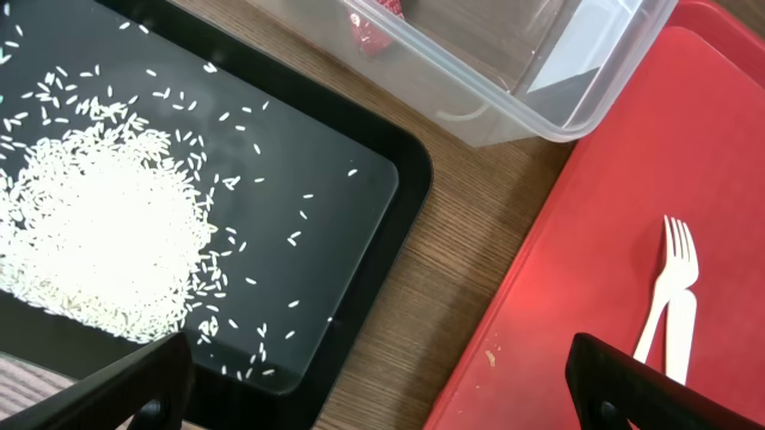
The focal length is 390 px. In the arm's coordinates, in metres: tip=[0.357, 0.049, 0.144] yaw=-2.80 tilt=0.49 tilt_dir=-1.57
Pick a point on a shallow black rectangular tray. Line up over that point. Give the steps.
Shallow black rectangular tray: pixel (230, 404)
Where the gripper would land: (339, 270)
Error right in the image ~ -0.063 m
Error up in the image ~ -0.074 m
Image right, in the arm's axes = (cos(yaw), sin(yaw)) = (cos(-2.80), sin(-2.80)) = (-0.942, -0.335)
Image up, in the arm's axes = (-sin(yaw), cos(yaw)) = (0.335, -0.942)
Move = error right * image right + error up * image up = -0.063 * (-0.942, -0.335) + (-0.074) * (0.335, -0.942) = (0.035, 0.091) m
Target = tip + move = (0.357, 0.049) + (0.035, 0.091) = (0.392, 0.140) m
Distance to move = sqrt(0.035**2 + 0.091**2) = 0.097 m
Lined up before moving (within 0.02 m)? 0.097 >= 0.02, so no
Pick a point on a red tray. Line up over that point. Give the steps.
Red tray: pixel (671, 159)
Where the gripper would land: (339, 270)
Error right in the image ~ 0.247 m
Error up in the image ~ 0.079 m
Image right, in the arm's axes = (cos(yaw), sin(yaw)) = (cos(-2.80), sin(-2.80)) = (-0.942, -0.335)
Image up, in the arm's axes = (-sin(yaw), cos(yaw)) = (0.335, -0.942)
Move = error right * image right + error up * image up = 0.247 * (-0.942, -0.335) + 0.079 * (0.335, -0.942) = (-0.206, -0.157) m
Target = tip + move = (0.357, 0.049) + (-0.206, -0.157) = (0.151, -0.108) m
Distance to move = sqrt((-0.206)**2 + (-0.157)**2) = 0.259 m
Lined up before moving (within 0.02 m)? 0.259 >= 0.02, so no
